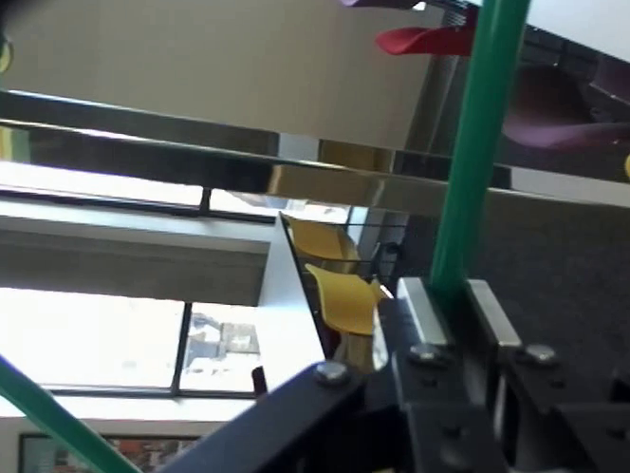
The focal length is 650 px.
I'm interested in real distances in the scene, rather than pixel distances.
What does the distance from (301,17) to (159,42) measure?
741mm

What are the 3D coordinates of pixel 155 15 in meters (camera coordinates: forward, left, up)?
(3.275, 0.801, 1.107)

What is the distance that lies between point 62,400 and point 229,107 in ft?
7.705

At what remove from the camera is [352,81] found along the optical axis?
3603 millimetres

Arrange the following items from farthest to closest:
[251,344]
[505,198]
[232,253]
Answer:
1. [251,344]
2. [232,253]
3. [505,198]

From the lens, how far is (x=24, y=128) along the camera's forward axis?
11.37 inches

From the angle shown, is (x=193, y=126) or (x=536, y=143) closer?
(x=193, y=126)

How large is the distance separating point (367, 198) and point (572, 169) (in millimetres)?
2222

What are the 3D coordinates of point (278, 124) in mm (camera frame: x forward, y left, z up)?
(3628, 202, 621)

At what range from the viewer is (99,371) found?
4440 mm

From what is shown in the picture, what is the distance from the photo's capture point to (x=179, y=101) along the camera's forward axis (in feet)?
11.371

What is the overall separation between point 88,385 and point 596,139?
4040 mm

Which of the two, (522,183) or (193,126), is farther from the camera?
(522,183)

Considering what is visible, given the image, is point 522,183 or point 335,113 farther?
point 335,113

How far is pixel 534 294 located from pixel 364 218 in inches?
66.02

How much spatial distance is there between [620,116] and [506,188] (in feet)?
4.698

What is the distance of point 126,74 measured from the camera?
11.019 feet

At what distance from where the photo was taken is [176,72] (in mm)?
3400

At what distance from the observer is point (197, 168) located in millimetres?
314

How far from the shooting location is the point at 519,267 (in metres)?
2.614

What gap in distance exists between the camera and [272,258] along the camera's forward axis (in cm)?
361.7

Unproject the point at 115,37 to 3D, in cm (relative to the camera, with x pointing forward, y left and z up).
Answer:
(328.0, 100.3, 99.9)

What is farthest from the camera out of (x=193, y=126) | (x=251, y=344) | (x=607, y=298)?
(x=251, y=344)
